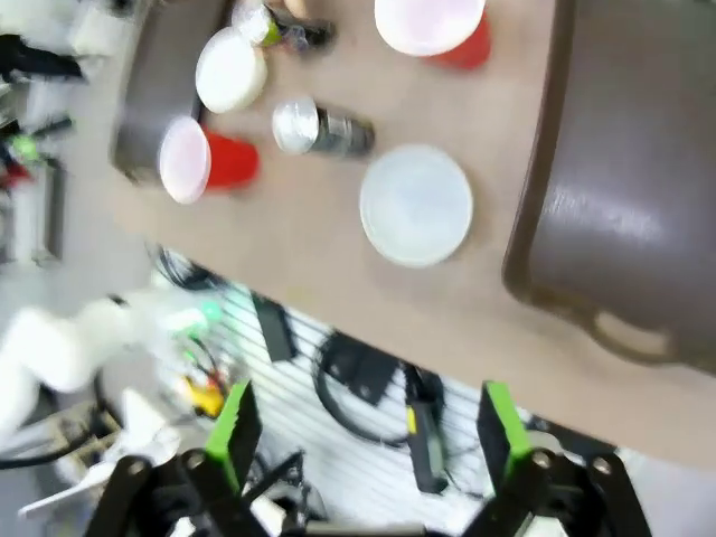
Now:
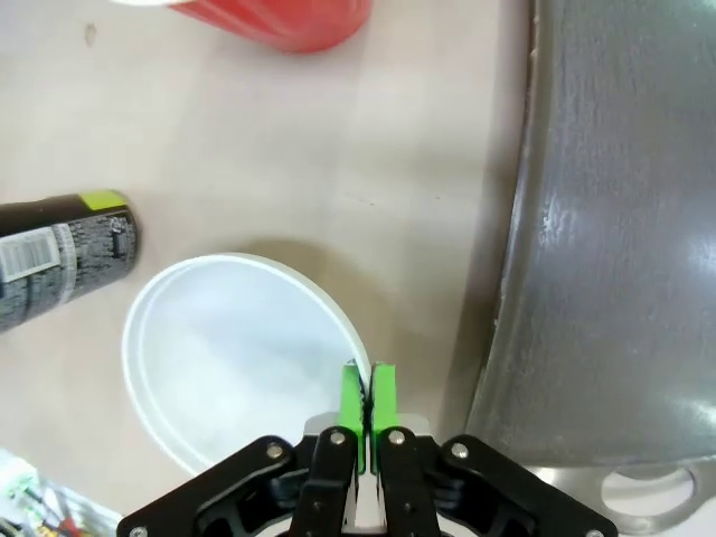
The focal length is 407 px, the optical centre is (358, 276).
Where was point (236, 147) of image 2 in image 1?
[428, 105]
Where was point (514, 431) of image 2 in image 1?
[542, 264]
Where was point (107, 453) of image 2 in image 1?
[312, 264]
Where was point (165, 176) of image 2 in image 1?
[392, 114]
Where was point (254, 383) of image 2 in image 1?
[419, 204]
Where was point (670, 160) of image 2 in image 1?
[634, 128]
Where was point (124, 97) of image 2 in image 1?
[374, 75]
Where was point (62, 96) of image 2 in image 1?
[335, 67]
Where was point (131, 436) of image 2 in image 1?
[334, 250]
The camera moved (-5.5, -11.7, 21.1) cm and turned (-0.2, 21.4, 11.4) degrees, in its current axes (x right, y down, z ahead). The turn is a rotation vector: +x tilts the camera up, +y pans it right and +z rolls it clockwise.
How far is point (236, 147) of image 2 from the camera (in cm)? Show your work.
Match in image 1: (428, 105)
Lens distortion: too large to triangulate
Depth ~ 17.9 cm
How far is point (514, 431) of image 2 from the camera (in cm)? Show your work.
Match in image 1: (542, 264)
Lens distortion: too large to triangulate
Depth ~ 19.4 cm
